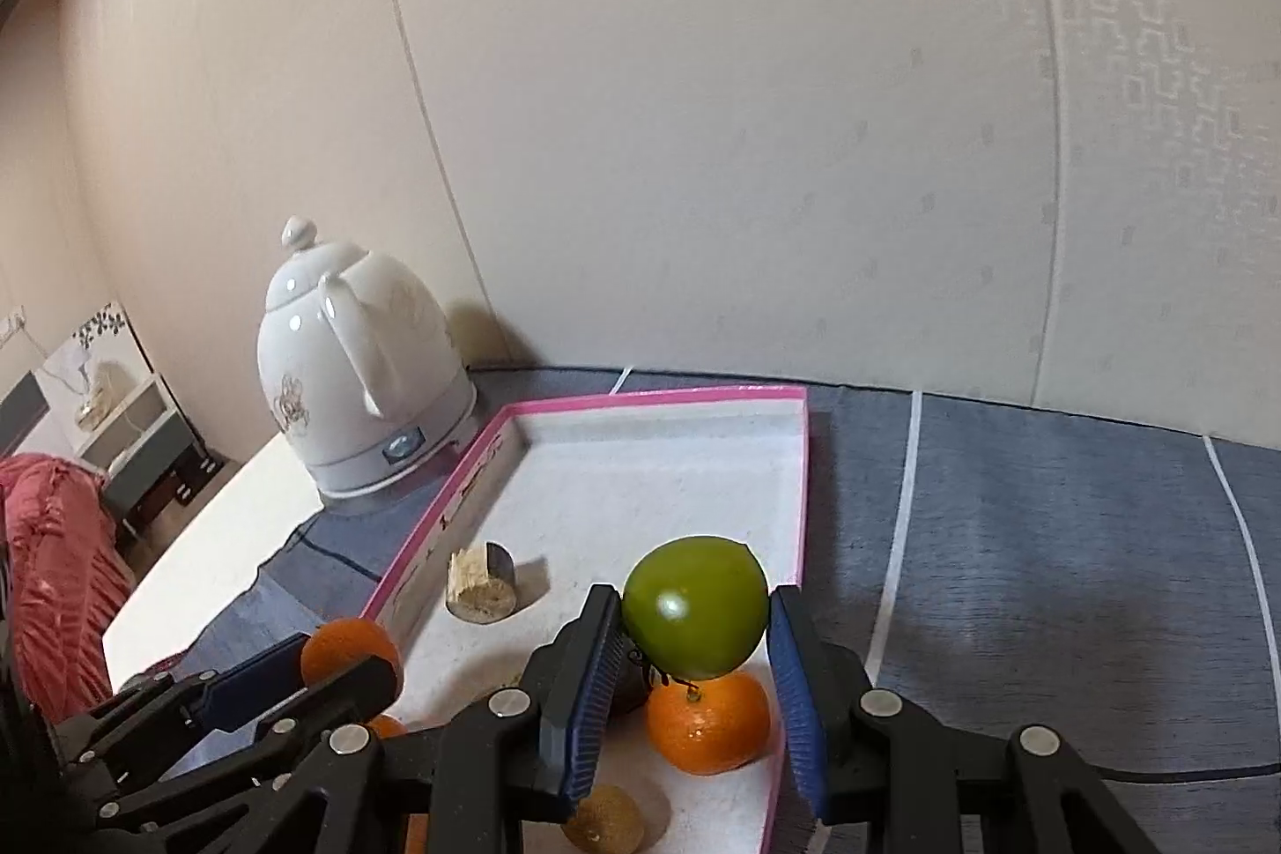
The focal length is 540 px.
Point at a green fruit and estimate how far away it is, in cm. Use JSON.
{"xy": [697, 597], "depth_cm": 10.4}
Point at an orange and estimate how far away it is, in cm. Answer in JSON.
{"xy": [340, 641], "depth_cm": 13.5}
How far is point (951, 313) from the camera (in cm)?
27.0
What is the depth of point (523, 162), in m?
0.30
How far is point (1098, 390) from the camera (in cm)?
25.5
